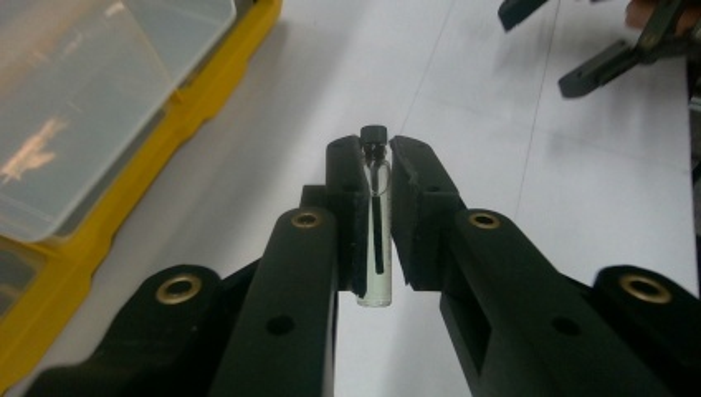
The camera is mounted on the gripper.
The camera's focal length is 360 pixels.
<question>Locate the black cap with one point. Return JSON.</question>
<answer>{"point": [374, 134]}</answer>
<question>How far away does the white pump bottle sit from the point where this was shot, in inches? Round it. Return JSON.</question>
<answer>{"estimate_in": null}</answer>
